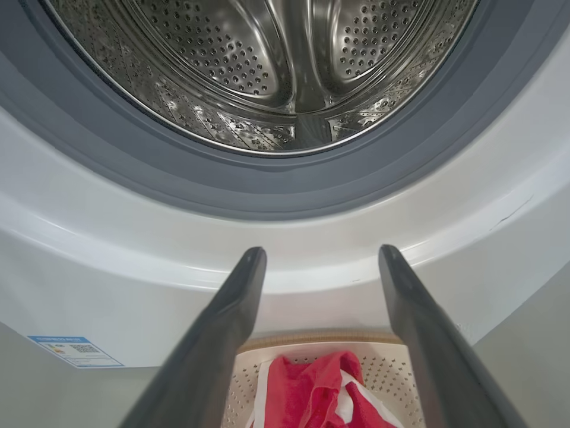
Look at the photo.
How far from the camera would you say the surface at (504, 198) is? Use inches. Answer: about 8.7 in
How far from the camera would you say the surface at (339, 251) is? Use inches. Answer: about 11.3 in
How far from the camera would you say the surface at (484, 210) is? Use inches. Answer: about 9.1 in
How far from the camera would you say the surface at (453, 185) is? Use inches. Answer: about 8.7 in
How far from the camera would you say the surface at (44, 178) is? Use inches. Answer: about 8.7 in
